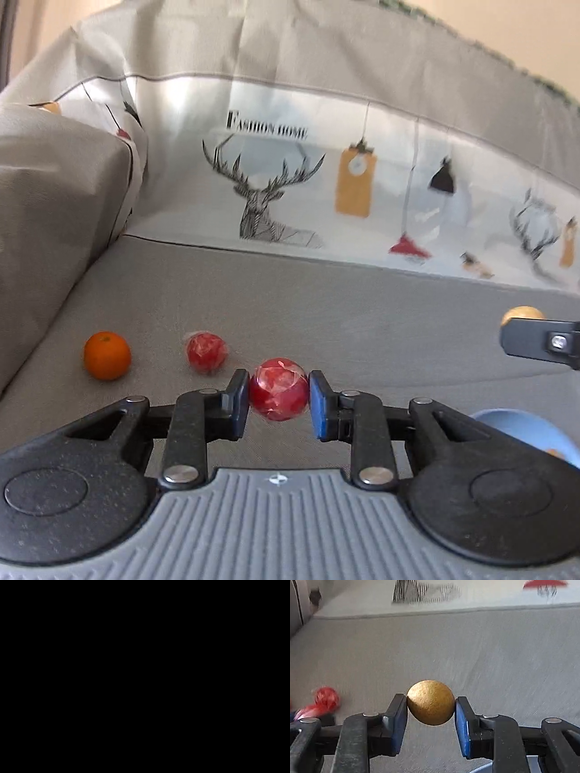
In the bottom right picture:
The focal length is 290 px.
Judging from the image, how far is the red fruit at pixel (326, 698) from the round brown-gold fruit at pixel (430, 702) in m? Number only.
0.242
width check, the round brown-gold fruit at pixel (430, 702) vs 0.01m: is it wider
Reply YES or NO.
YES
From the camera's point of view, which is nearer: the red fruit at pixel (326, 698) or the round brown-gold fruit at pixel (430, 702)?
round brown-gold fruit
